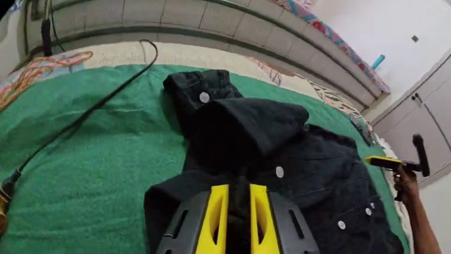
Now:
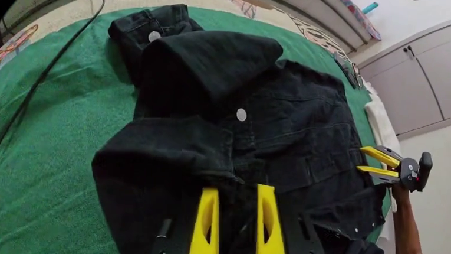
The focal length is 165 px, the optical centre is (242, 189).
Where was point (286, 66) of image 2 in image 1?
[310, 129]
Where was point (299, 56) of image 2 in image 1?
[319, 120]
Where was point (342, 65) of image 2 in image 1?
[357, 124]
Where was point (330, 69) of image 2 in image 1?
[346, 131]
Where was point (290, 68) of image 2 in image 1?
[313, 131]
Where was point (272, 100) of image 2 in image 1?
[300, 161]
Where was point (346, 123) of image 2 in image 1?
[364, 179]
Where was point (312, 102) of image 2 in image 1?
[334, 161]
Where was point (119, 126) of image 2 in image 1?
[170, 168]
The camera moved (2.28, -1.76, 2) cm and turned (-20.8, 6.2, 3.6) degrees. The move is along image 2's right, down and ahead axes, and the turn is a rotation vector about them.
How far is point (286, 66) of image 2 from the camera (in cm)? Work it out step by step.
Match in image 1: (310, 129)
Lens distortion: too large to triangulate
Depth by eye ≈ 29.3 cm
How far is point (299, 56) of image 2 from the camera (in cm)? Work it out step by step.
Match in image 1: (319, 120)
Lens distortion: too large to triangulate
Depth by eye ≈ 34.7 cm
